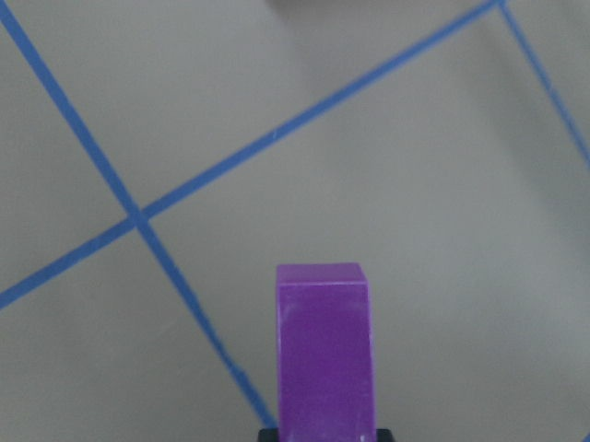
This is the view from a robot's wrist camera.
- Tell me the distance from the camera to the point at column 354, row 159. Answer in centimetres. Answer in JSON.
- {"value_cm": 37.6}
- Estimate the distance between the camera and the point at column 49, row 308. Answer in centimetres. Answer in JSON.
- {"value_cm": 30.9}
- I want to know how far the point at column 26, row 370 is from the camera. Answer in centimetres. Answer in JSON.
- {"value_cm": 30.2}
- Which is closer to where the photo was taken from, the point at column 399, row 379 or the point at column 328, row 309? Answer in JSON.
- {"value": "point at column 328, row 309"}
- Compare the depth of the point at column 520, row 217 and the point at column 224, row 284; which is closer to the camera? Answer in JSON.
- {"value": "point at column 224, row 284"}
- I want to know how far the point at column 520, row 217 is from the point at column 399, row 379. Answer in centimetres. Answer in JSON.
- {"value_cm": 19.3}
